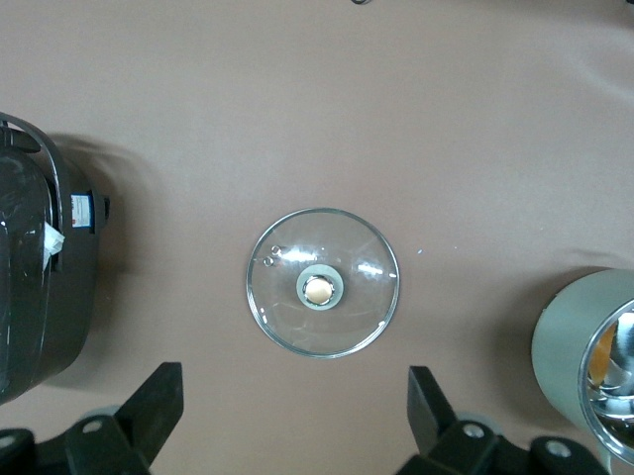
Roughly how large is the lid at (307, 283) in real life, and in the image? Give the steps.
Actual size ≈ 24.2 cm
Endpoints: (247, 283), (398, 283)
Apparent size = 398 - 247 = 151 px
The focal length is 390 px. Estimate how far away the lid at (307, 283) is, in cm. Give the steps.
Depth = focal length * actual size / apparent size = 390 * 24.2 / 151 = 62.5 cm
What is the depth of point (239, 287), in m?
0.621
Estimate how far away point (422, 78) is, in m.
0.582
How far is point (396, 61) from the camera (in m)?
0.582
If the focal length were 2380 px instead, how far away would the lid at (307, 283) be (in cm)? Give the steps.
Depth = focal length * actual size / apparent size = 2380 * 24.2 / 151 = 381.4 cm
